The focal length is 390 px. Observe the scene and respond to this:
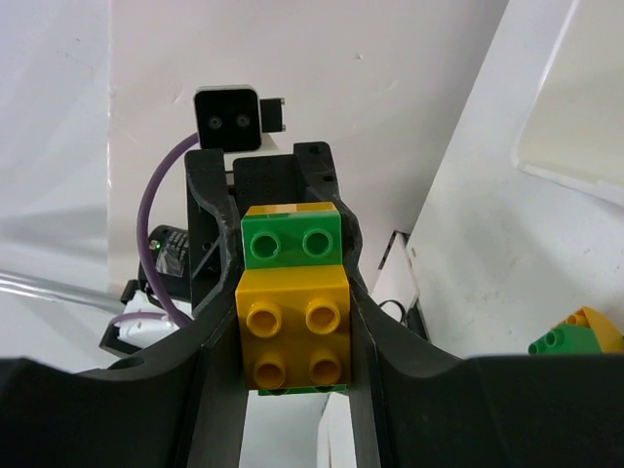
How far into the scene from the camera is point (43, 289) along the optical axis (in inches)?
32.22

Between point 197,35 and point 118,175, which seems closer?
point 197,35

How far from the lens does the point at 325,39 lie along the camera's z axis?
0.577 m

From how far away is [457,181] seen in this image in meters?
0.522

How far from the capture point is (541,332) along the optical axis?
0.975ft

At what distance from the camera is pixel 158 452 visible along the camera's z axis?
0.060m

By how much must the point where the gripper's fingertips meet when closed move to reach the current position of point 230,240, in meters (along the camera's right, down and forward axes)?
(-0.031, -0.018, 0.019)

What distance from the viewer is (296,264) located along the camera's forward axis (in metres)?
0.124

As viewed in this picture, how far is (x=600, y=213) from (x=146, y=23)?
61.9cm

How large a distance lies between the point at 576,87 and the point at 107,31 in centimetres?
62.7

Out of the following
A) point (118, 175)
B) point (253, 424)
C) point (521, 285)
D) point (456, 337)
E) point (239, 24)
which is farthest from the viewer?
point (253, 424)

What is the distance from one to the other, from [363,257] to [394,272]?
10.0 centimetres

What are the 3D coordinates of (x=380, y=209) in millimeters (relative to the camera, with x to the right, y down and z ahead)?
(124, -51, 715)

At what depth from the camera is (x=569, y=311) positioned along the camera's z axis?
27.5 cm

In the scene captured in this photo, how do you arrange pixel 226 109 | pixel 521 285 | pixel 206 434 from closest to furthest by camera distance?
1. pixel 206 434
2. pixel 226 109
3. pixel 521 285

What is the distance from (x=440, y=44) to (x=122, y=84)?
19.69 inches

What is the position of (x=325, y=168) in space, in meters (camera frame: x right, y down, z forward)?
(0.006, -0.039, 0.222)

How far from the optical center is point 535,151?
221 mm

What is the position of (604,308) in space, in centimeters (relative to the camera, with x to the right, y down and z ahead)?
(18.8, 4.7, 24.7)

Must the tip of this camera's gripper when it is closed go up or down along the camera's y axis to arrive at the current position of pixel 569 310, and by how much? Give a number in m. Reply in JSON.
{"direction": "down", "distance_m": 0.034}

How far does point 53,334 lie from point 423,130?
3.233 feet

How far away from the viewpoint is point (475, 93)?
0.532 meters

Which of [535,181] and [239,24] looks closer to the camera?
[535,181]

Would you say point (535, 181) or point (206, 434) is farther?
point (535, 181)

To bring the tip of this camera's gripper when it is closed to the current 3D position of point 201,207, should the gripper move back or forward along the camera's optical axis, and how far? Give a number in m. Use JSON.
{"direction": "forward", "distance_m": 0.053}

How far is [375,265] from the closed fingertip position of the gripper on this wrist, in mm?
642

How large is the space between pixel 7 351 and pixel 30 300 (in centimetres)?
20.1
